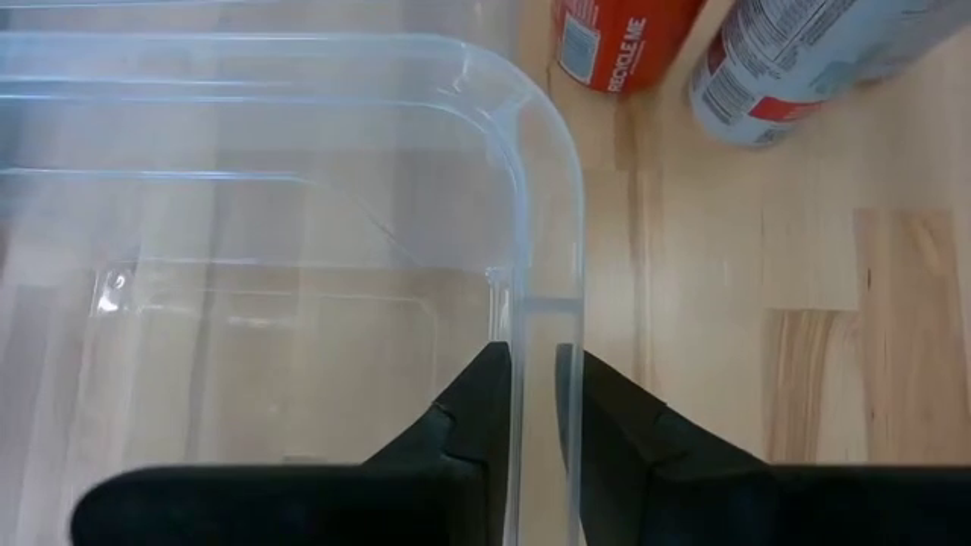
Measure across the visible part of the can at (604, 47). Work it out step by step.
Real size ≈ 5.3 cm
Edges: (557, 47), (680, 47)
Size in pixels = 680 - 557 = 123 px
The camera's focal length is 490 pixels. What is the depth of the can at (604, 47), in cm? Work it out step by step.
Depth = focal length * real size / size in pixels = 490 * 5.3 / 123 = 21.1 cm
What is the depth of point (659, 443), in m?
0.06
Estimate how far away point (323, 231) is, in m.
0.24
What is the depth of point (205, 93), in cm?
25.8
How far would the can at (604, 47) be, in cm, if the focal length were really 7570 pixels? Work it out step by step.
Depth = focal length * real size / size in pixels = 7570 * 5.3 / 123 = 326.2 cm
